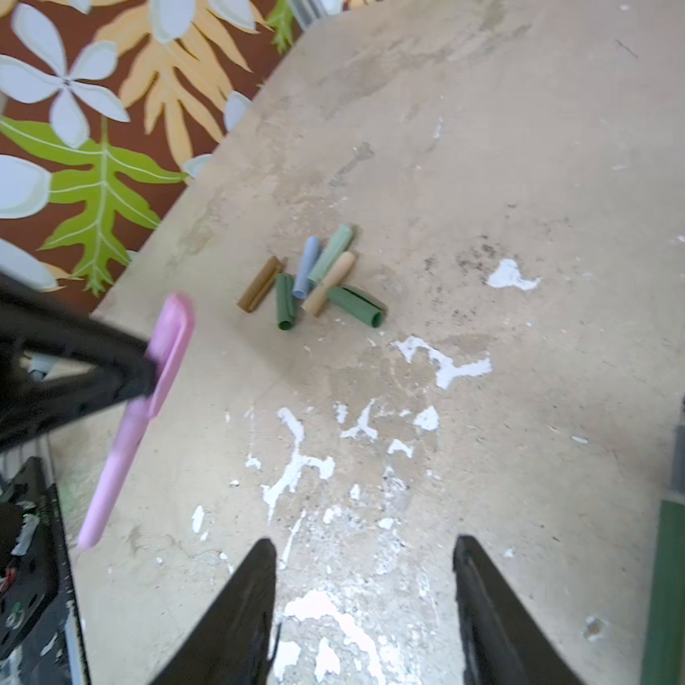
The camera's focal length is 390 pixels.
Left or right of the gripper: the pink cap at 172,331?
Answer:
Easy: left.
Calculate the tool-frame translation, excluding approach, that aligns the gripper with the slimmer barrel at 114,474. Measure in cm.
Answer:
Shift 11.8 cm left and 5.2 cm down.
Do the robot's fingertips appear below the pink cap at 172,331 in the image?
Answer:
Yes.
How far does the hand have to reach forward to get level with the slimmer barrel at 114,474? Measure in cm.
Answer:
Approximately 8.0 cm.
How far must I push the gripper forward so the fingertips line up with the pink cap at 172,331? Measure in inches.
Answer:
The pink cap at 172,331 is 3.6 in ahead.
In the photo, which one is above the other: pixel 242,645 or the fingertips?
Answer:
The fingertips appear above pixel 242,645 in the photo.
